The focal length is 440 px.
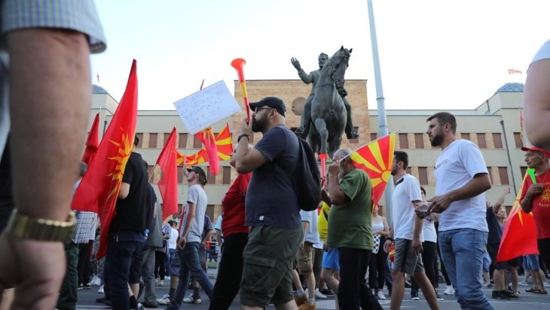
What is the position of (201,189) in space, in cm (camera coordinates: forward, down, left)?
(668, 53, 112)

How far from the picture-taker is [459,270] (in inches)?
149

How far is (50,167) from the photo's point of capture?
2.31 feet

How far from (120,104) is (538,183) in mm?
4936

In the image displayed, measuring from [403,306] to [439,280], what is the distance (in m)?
9.69

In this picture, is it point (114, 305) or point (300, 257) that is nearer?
point (114, 305)

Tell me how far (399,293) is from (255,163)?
2.71 m

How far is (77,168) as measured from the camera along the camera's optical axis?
0.76 meters

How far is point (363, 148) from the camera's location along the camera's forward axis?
21.1 feet

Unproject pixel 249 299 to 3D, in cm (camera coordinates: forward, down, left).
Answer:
(305, 100, 18)

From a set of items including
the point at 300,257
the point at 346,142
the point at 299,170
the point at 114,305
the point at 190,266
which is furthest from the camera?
the point at 346,142

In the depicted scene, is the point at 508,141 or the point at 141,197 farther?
the point at 508,141

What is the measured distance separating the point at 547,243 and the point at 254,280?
10.9 ft

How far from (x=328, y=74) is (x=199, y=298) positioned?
504cm

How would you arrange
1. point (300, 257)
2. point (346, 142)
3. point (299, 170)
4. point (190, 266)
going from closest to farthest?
1. point (299, 170)
2. point (190, 266)
3. point (300, 257)
4. point (346, 142)

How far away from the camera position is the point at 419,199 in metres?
5.41

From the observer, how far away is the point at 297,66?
379 inches

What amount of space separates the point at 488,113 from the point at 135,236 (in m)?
51.2

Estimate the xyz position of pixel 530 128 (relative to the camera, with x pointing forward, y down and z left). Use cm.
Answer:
(121, -7, -70)

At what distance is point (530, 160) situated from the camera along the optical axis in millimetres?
5121

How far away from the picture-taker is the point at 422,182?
45125 millimetres

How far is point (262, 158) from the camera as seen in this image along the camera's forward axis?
11.1 feet

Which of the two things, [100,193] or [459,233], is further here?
[100,193]
